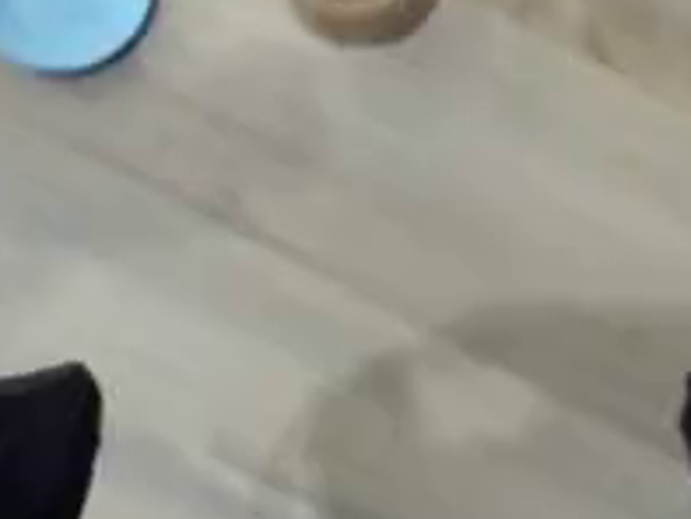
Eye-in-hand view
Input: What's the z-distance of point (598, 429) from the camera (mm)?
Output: 543 mm or so.
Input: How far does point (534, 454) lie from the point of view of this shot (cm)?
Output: It's about 54.3 cm away.
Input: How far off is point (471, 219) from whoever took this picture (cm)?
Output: It's about 54.6 cm away.
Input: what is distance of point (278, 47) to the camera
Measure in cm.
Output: Somewhere near 54.9 cm.
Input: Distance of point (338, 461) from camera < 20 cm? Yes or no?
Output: No
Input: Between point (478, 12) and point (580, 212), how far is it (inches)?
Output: About 3.8 in, straight-line.
